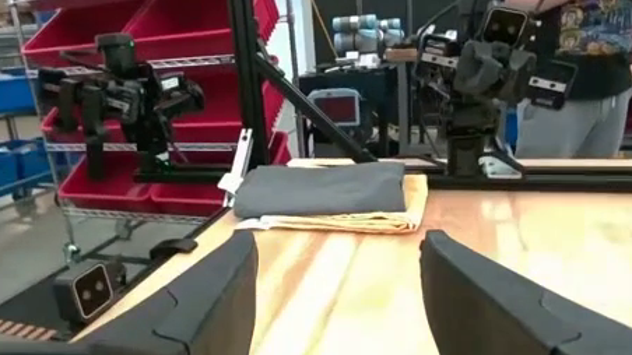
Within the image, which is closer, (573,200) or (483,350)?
(483,350)

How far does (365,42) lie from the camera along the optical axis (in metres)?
2.711

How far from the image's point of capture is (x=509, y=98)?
0.514m

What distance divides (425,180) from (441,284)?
655 mm

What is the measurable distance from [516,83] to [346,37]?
2.402m

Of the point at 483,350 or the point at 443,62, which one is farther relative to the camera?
the point at 443,62

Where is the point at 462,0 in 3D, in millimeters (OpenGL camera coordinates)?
(197, 240, -615)

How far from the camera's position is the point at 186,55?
1630 mm

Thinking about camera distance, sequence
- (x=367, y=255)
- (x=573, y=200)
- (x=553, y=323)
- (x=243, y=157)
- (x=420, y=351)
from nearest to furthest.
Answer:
(x=553, y=323), (x=420, y=351), (x=367, y=255), (x=573, y=200), (x=243, y=157)

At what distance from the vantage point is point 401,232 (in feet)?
1.953

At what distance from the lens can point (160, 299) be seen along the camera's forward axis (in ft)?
0.222

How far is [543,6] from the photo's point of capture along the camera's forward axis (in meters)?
1.351

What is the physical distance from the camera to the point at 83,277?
0.435 m

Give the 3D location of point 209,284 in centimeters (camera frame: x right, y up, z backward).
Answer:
(-1.8, -1.8, -7.4)

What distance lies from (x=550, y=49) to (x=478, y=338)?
1553mm

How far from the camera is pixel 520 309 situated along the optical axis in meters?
0.071

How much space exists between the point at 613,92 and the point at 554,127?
19.1 centimetres

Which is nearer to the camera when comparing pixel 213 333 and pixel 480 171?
pixel 213 333

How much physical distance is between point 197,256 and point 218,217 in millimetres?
139

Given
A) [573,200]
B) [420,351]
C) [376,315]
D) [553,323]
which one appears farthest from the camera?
[573,200]

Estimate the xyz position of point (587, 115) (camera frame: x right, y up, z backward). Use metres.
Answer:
(0.858, 0.198, -1.457)

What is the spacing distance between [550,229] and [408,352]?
305 millimetres

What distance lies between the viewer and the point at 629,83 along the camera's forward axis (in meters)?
1.442
